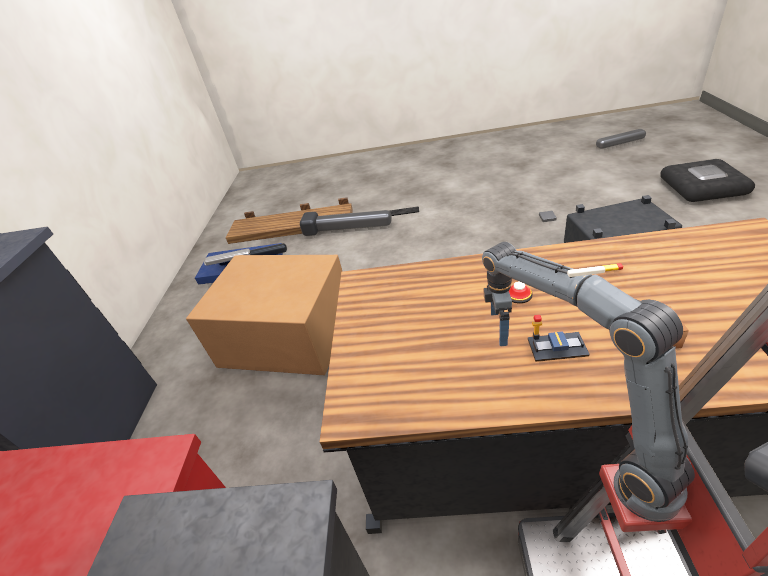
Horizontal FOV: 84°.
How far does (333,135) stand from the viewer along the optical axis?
226.48 inches

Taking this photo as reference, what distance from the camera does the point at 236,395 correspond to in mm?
2885

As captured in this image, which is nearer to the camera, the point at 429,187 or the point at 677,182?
the point at 677,182

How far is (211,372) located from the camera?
3087 mm

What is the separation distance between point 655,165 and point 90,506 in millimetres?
5047

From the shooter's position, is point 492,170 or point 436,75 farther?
point 436,75

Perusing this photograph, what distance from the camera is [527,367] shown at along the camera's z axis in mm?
1635

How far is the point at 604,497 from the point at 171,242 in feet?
13.279

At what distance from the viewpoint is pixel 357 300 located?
2098 millimetres

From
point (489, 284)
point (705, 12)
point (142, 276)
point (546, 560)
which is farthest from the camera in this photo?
point (705, 12)

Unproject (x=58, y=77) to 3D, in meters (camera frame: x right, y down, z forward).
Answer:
(-2.298, -1.486, 3.039)

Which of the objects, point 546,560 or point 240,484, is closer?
point 546,560

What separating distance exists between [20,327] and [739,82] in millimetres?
6653

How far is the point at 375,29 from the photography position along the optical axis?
16.302 ft

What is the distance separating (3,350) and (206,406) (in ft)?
3.758

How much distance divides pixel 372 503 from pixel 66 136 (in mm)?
3196

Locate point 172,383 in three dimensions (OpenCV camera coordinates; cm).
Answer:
(-150.6, 68.0, 306.5)

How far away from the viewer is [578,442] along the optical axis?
5.322 ft

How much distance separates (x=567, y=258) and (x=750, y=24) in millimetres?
4520

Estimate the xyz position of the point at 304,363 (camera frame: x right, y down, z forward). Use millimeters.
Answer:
(-526, 499, 2846)

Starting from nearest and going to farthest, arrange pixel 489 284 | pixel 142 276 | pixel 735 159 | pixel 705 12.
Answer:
pixel 489 284 < pixel 142 276 < pixel 735 159 < pixel 705 12

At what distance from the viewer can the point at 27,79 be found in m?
2.786

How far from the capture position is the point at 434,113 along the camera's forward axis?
5568 mm
